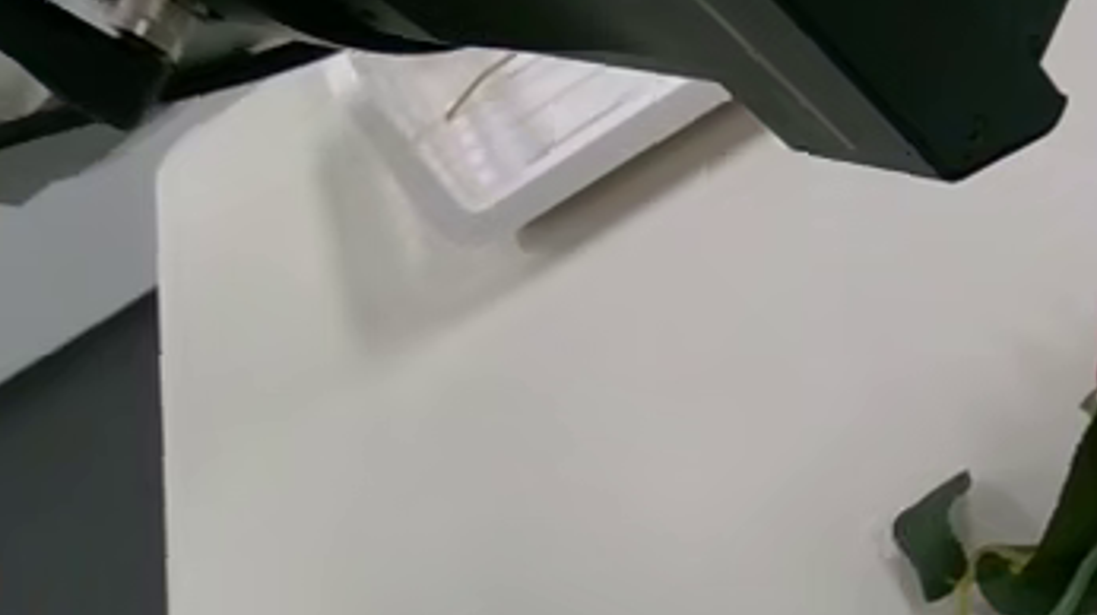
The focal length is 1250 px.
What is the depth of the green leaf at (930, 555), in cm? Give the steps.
Actual size: about 3.5 cm
Opposite edges: (930, 492), (930, 600)
Size in the image = 600 - 492 = 108 px
Depth = focal length * actual size / size in the image = 1250 * 3.5 / 108 = 40.5 cm
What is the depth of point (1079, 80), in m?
0.531
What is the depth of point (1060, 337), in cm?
43.8
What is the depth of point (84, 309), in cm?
256.7
